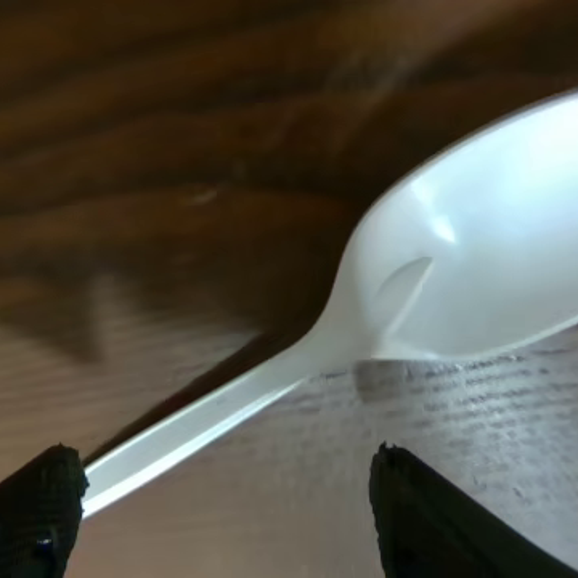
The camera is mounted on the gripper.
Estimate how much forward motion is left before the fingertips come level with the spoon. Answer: The approach-axis offset between the TCP and the spoon is 0.005 meters.
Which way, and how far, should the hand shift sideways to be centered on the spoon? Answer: The sideways correction needed to align the end effector with the spoon is 0.053 meters to the right.
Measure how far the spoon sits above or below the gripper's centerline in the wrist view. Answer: In the wrist camera image, the vertical offset of the spoon from the gripper's pointing line is 0.049 meters up.
